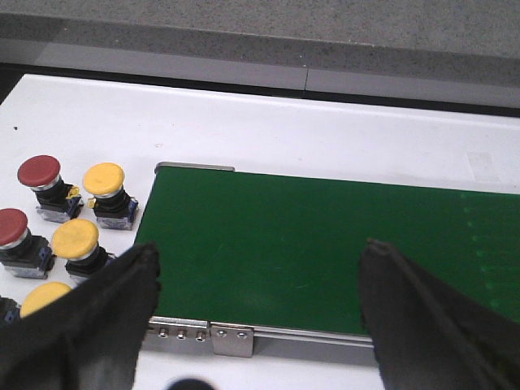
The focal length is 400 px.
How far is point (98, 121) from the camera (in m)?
0.534
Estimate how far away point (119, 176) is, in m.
0.382
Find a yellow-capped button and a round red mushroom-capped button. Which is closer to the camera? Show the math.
Yellow-capped button: at (47, 292), depth ≈ 30.6 cm
Round red mushroom-capped button: at (38, 171), depth ≈ 38.2 cm
Comparison: 30.6 < 38.2
Answer: yellow-capped button
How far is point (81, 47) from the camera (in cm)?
55.2
